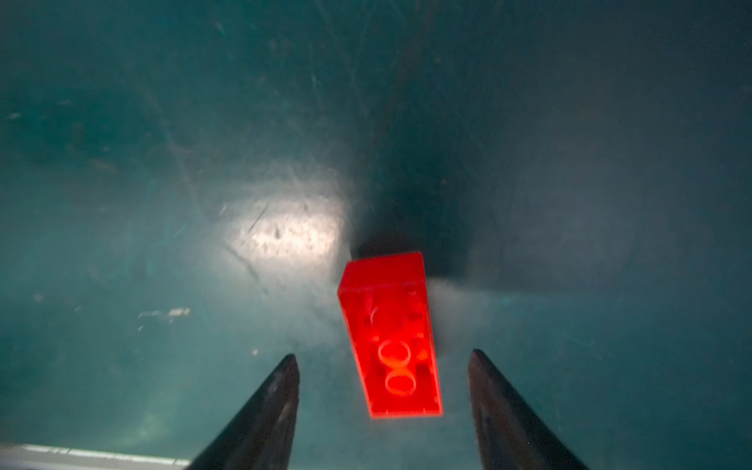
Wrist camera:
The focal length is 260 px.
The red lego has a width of 3.1 cm.
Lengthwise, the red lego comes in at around 6.7 cm.
